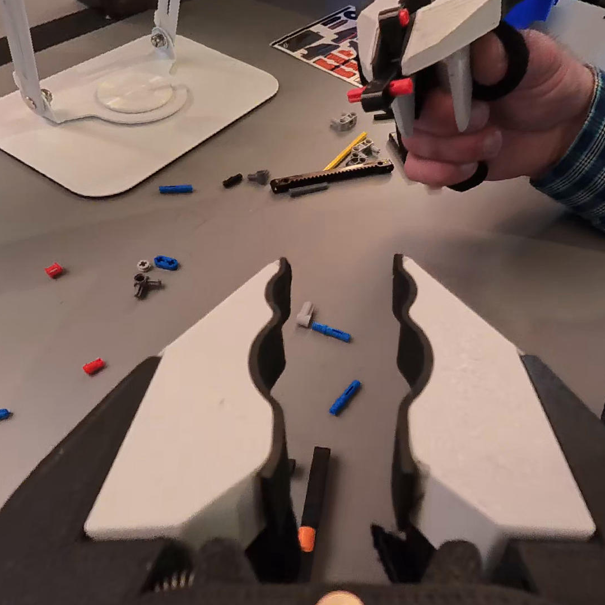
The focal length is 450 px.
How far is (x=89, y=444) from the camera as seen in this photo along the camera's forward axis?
0.254ft

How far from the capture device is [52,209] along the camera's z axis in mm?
340

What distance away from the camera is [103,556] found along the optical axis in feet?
0.201

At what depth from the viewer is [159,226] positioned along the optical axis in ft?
1.090

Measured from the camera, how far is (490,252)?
0.322 m

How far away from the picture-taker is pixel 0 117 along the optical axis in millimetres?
398

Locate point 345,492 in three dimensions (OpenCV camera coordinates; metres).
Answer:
(0.023, 0.095, 0.223)

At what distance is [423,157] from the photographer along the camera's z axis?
27.5 centimetres

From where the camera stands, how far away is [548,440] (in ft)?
0.232

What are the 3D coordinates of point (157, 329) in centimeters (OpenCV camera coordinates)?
(-8.5, 1.6, 28.0)

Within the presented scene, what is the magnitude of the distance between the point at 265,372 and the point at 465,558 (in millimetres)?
57

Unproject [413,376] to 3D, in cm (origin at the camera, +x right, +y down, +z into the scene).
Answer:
(2.6, 1.7, 10.3)

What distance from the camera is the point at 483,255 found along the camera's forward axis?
32.1cm
